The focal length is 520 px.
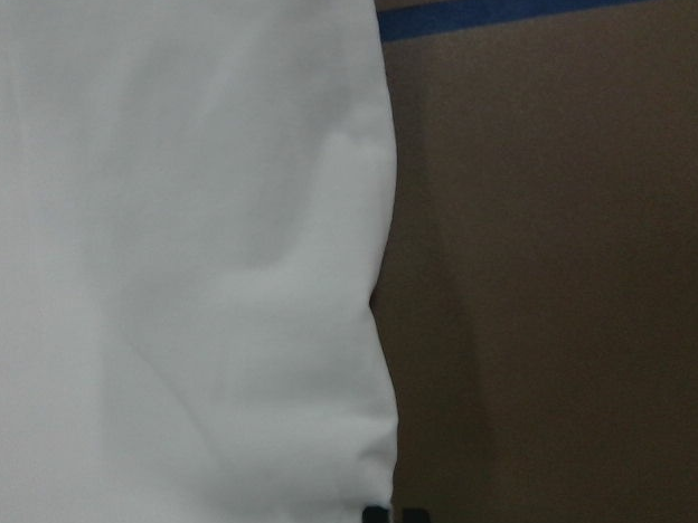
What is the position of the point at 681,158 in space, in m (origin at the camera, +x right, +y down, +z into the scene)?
(0.103, -0.032, 0.159)

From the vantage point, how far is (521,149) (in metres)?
0.164

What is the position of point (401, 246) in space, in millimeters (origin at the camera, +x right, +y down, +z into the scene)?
(17, -5, 169)

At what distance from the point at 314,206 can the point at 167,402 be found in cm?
8.2

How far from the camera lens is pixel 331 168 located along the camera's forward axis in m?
0.165

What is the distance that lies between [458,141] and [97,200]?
0.398 ft

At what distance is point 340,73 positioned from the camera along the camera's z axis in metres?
0.165

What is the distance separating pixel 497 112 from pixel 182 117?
10.2cm

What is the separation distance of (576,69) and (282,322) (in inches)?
4.82

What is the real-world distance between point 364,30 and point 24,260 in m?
0.139

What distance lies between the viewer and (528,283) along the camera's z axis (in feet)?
0.540

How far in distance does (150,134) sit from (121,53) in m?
0.029

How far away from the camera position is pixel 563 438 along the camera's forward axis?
0.541 ft

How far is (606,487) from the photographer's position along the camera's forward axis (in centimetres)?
16.4

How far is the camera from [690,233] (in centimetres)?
15.9

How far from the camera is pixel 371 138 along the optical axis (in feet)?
0.535

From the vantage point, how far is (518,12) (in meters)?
0.163

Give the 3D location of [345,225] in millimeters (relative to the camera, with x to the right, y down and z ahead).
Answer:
(-1, -12, 163)
